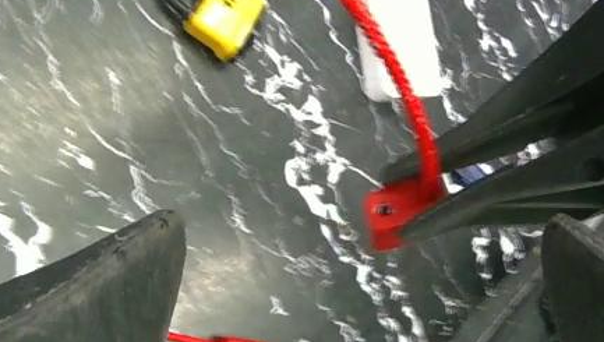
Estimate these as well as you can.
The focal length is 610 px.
pixel (215, 221) depth (cm) = 42.0
sensor-to-pixel (466, 221) distance (cm) = 22.4
extra camera distance pixel (533, 55) compared to pixel (67, 134) (cm) = 28.3
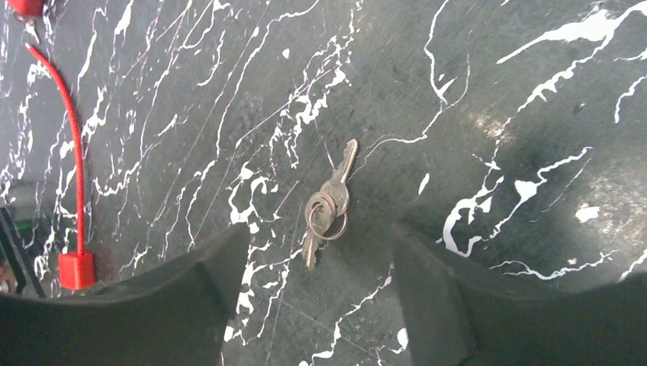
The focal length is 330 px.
pixel (611, 232) depth (cm) = 11.5
sensor-to-pixel (523, 117) distance (cm) = 12.5
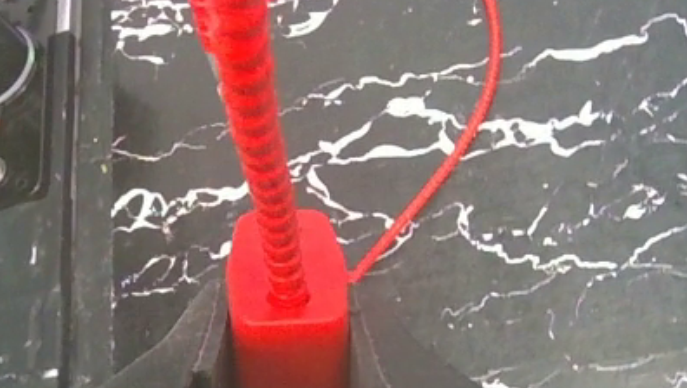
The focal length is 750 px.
pixel (184, 115) depth (cm) = 46.0
sensor-to-pixel (255, 324) distance (cm) = 10.8
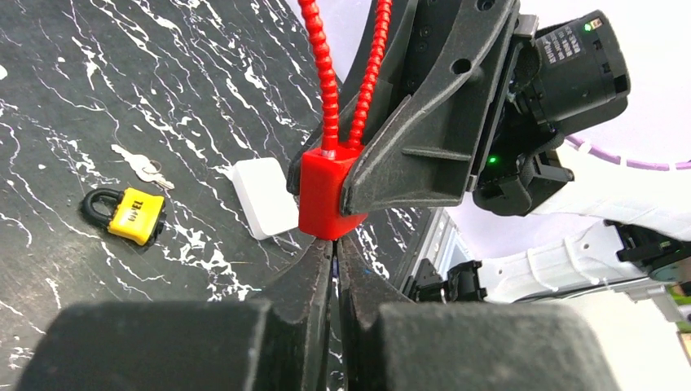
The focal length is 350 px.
pixel (469, 94) depth (cm) = 16.6
sensor-to-pixel (548, 94) distance (cm) = 21.5
